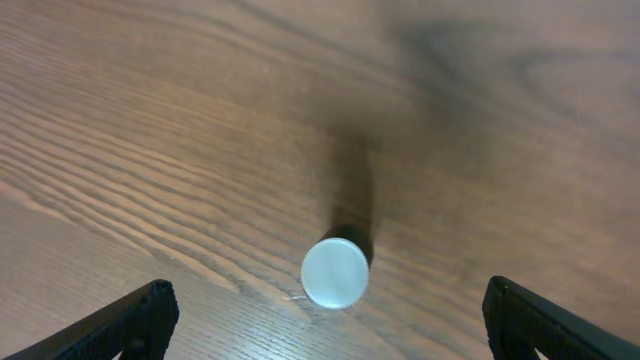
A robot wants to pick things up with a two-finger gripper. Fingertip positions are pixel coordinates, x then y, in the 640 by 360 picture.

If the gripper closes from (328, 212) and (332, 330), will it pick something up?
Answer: Yes

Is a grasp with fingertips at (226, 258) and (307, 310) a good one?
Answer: No

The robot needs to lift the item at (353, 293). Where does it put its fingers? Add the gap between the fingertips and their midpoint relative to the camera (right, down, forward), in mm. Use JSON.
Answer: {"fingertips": [[295, 243], [380, 296]], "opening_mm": 51, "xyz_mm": [8, 46, 169]}

